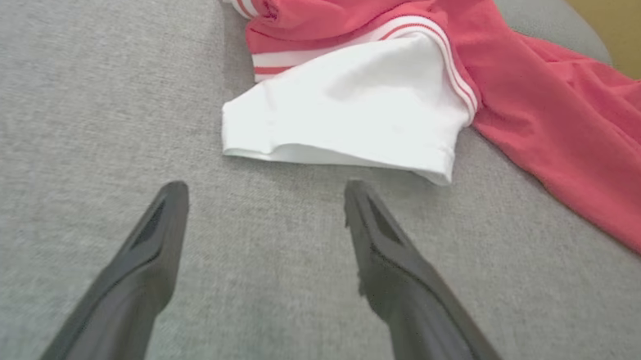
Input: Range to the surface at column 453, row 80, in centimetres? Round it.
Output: 21 cm.
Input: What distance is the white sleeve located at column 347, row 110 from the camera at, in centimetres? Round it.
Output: 18 cm.
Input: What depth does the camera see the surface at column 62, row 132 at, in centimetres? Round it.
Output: 14 cm.
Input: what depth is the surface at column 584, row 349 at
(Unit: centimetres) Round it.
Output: 18 cm.
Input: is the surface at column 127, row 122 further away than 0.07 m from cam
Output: Yes.
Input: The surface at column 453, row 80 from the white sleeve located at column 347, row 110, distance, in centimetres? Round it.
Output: 7 cm.
